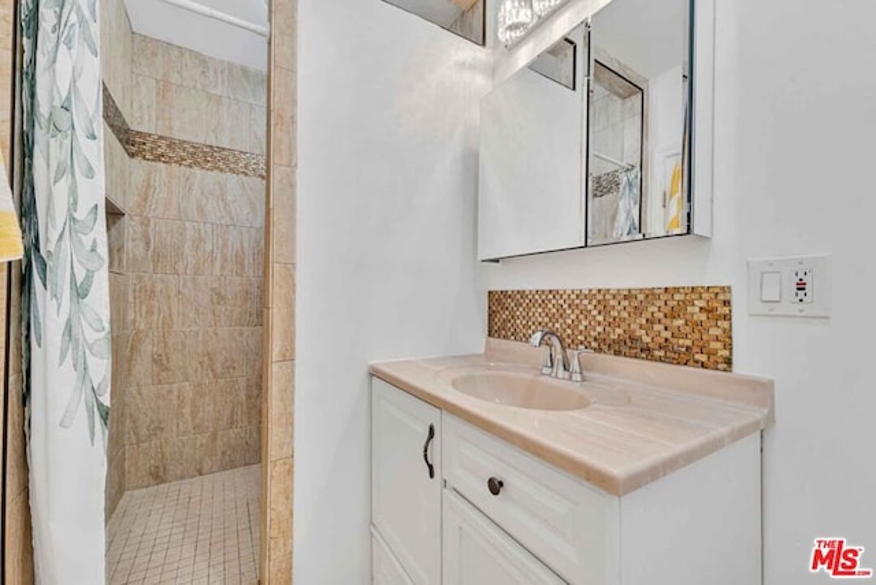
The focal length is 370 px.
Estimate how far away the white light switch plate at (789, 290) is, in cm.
77.9
